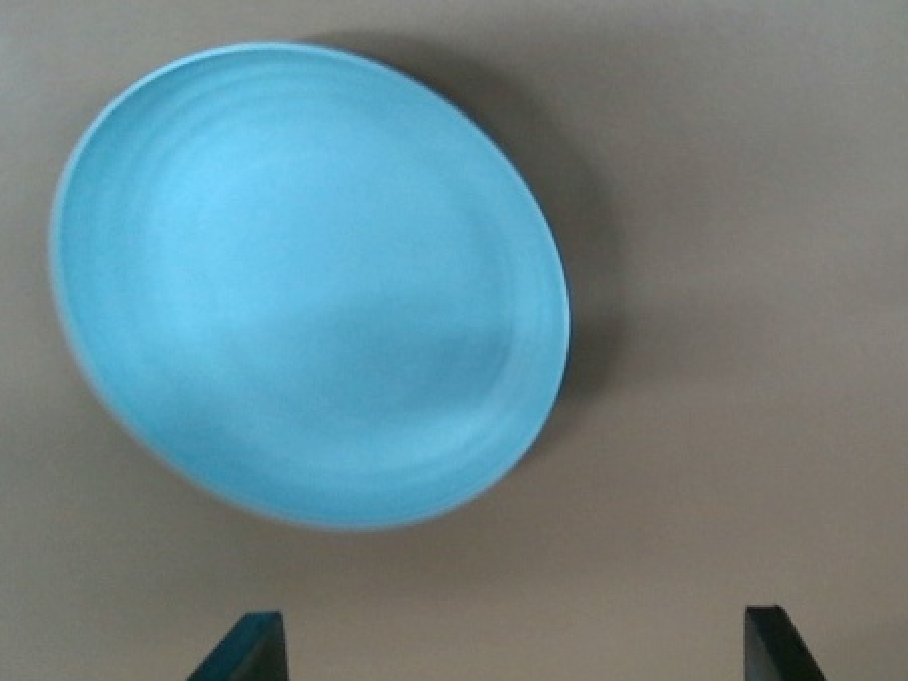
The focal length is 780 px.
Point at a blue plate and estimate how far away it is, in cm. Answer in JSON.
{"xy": [308, 276], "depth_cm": 31.4}
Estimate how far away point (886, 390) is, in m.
0.32
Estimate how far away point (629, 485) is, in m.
0.35
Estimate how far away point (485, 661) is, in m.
0.40
